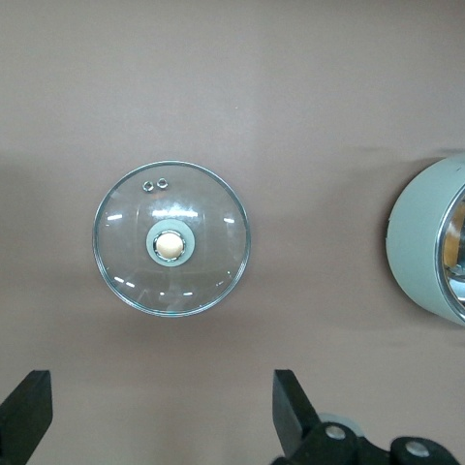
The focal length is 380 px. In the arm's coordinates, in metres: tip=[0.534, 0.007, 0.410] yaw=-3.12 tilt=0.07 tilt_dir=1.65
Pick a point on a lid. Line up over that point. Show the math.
Lid: pixel (171, 234)
Where the gripper would land: (178, 240)
Offset right in the image ≈ -0.009 m
Offset up in the image ≈ 0.008 m
Image right, in the arm's axes = (cos(yaw), sin(yaw)) = (cos(-3.12), sin(-3.12)) = (-1.000, -0.022)
Image up, in the arm's axes = (-sin(yaw), cos(yaw)) = (0.022, -1.000)
Move = offset right × image right + offset up × image up = -0.009 × (-1.000, -0.022) + 0.008 × (0.022, -1.000) = (0.009, -0.008) m
Goal = tip + move = (0.534, 0.007) + (0.009, -0.008) = (0.543, -0.001) m
Distance to move = √(0.009² + (-0.008)²) = 0.012 m
Already lined up (within 0.02 m)? 0.012 < 0.02, so yes
